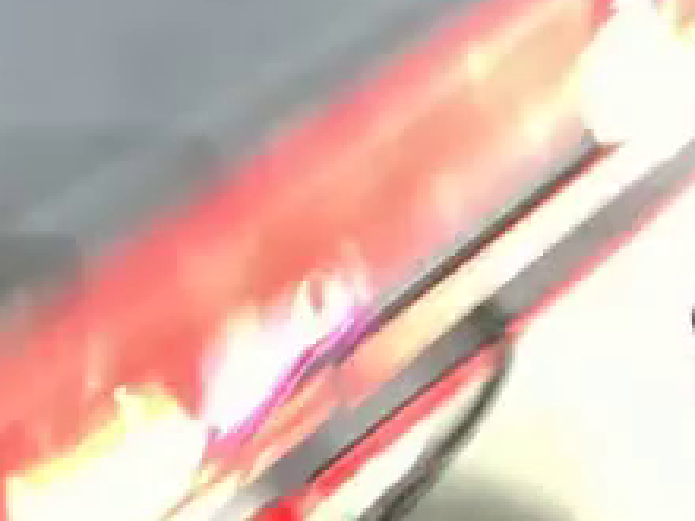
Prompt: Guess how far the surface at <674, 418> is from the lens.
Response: 1184mm.

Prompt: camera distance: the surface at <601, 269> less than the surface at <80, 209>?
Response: Nope.

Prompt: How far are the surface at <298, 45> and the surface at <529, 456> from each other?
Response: 969mm.

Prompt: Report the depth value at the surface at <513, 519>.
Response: 1104mm.

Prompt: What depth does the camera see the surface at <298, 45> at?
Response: 217mm.

